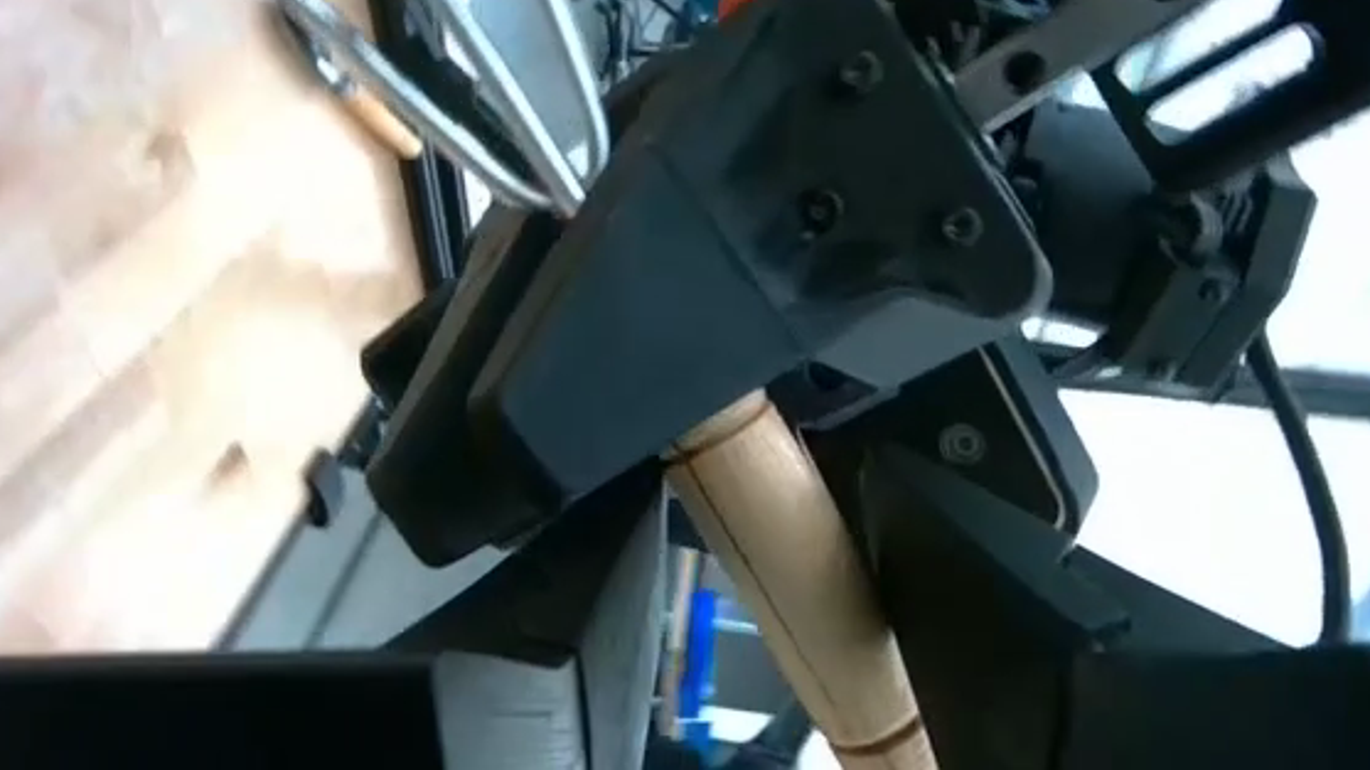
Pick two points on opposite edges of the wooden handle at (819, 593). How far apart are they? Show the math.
Physical span ≈ 1.5 cm
Edge pixels: (760, 629), (861, 569)
Apparent span = √((861 − 760)² + (629 − 569)²) = 117 px
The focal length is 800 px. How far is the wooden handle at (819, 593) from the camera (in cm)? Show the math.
Depth = focal length × physical span ÷ apparent span = 800 × 1.5 ÷ 117 = 10.3 cm
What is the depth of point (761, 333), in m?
0.10
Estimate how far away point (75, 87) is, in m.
0.31
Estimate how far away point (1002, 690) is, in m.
0.07
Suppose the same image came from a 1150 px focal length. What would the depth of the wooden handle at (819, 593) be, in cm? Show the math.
Depth = focal length × physical span ÷ apparent span = 1150 × 1.5 ÷ 117 = 14.7 cm
